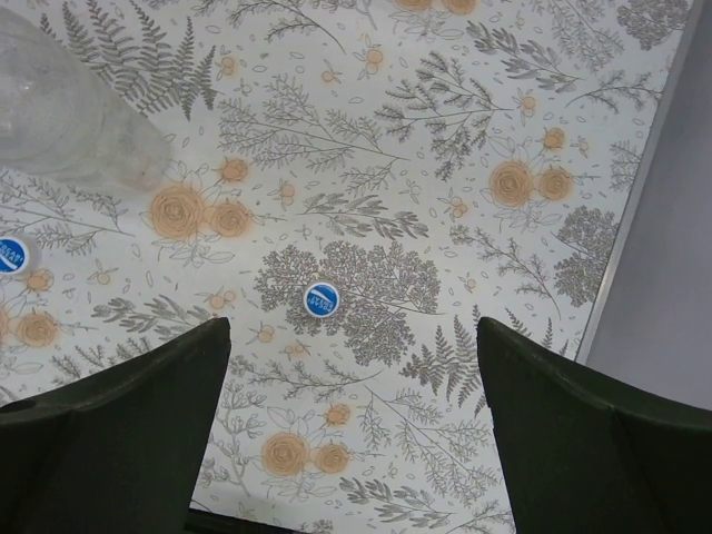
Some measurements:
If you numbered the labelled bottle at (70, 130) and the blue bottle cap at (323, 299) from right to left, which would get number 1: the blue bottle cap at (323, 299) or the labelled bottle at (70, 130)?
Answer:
the blue bottle cap
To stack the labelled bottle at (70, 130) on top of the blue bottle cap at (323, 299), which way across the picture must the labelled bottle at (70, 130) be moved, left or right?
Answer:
right
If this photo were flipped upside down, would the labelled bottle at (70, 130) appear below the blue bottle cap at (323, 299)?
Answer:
yes
